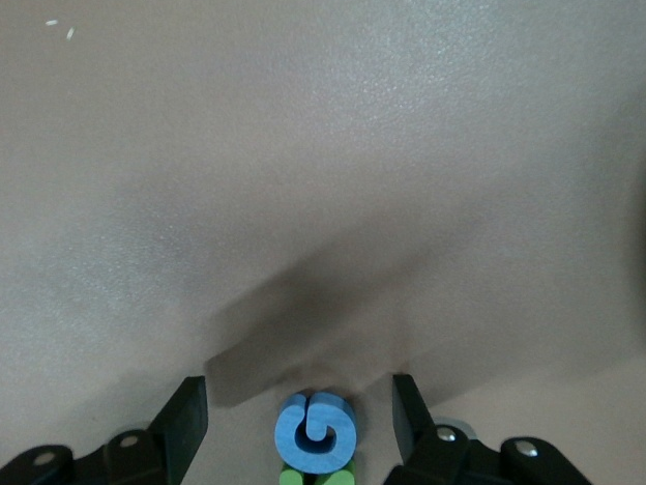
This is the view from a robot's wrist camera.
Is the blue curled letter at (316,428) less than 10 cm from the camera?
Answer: no
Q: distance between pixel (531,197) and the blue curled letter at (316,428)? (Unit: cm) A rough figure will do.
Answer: about 11 cm
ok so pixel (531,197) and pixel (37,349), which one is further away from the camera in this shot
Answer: pixel (37,349)
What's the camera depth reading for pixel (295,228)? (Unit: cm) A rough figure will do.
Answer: about 14 cm
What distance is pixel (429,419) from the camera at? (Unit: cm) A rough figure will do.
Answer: about 12 cm
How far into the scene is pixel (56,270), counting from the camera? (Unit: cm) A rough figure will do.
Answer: about 15 cm
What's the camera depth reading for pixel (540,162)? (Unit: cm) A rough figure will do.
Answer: about 13 cm
